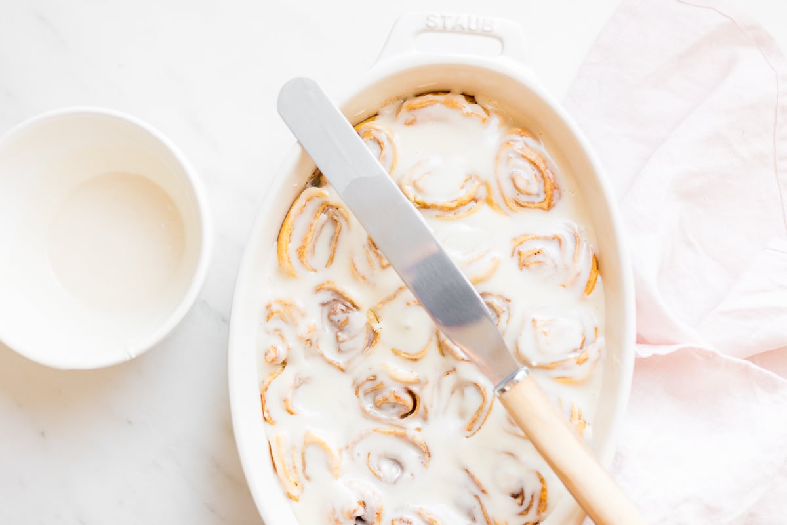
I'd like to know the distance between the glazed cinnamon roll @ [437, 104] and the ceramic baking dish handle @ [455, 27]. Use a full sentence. The ceramic baking dish handle @ [455, 27] lies at a distance from the glazed cinnamon roll @ [437, 104] of about 4.5 centimetres.
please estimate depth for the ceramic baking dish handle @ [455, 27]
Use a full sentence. From where the picture was taken, the ceramic baking dish handle @ [455, 27] is about 55.5 centimetres away.
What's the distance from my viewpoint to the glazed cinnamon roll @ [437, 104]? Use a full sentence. Seen from the camera, the glazed cinnamon roll @ [437, 104] lies at a depth of 57.7 centimetres.
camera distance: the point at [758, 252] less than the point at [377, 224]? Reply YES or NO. NO
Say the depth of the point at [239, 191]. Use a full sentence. The camera is separated from the point at [239, 191] by 63.2 centimetres.
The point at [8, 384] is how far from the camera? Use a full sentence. From the look of it, the point at [8, 384] is 63.9 centimetres from the camera.
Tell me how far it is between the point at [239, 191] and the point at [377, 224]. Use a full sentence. The actual distance between the point at [239, 191] and the point at [377, 224] is close to 13.1 centimetres.
